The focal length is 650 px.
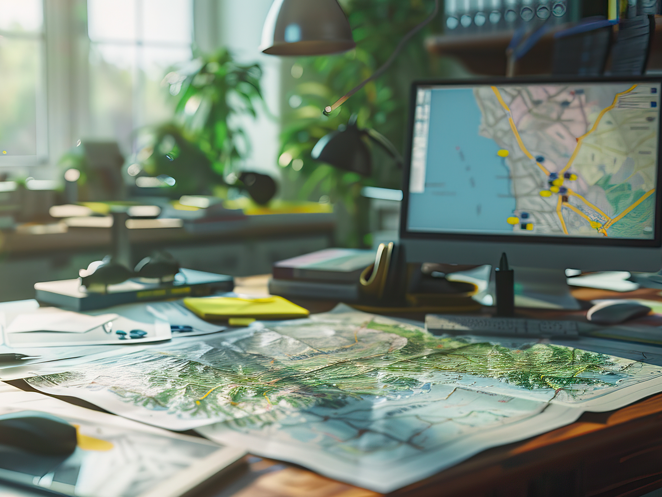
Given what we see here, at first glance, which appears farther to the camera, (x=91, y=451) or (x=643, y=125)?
(x=643, y=125)

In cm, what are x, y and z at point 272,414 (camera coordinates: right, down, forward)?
(-6, 16, 64)

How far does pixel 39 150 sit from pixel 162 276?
2336 mm

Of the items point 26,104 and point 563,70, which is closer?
point 563,70

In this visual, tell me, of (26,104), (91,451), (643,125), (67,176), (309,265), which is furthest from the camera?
(26,104)

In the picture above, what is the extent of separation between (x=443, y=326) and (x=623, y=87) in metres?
0.55

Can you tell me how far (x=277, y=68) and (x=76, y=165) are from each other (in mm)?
1471

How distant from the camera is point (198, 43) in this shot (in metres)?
3.83

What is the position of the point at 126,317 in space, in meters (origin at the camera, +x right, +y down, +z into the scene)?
(-0.34, 0.11, 1.08)

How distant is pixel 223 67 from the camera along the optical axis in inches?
120

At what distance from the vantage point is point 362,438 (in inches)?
22.6

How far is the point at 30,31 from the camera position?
314 centimetres

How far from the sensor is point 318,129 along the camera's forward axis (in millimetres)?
3177

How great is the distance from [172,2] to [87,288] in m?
2.96

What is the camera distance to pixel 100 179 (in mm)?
2690

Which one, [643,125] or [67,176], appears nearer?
[643,125]

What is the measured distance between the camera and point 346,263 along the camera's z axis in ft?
4.42

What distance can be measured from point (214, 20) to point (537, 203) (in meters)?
3.16

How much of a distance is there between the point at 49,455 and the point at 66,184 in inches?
91.2

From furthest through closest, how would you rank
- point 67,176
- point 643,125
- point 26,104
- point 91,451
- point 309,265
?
1. point 26,104
2. point 67,176
3. point 309,265
4. point 643,125
5. point 91,451

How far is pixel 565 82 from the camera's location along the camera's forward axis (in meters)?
1.17

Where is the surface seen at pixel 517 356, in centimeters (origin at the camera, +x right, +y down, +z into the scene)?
(25, 14, 87)

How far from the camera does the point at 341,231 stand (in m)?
3.65
